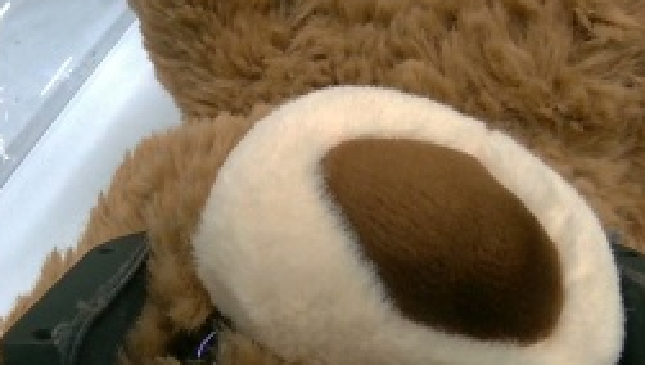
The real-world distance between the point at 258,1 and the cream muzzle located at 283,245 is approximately 4.4 in.
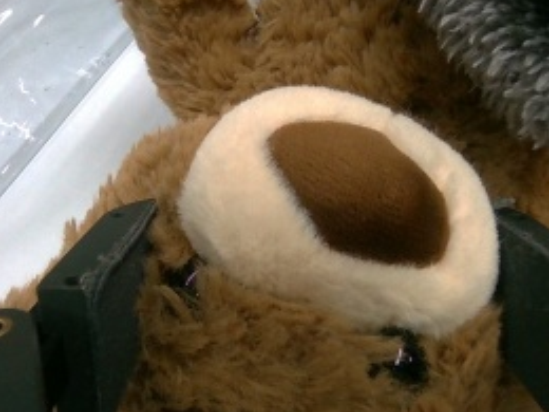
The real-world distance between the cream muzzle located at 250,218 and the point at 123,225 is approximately 0.9 in.
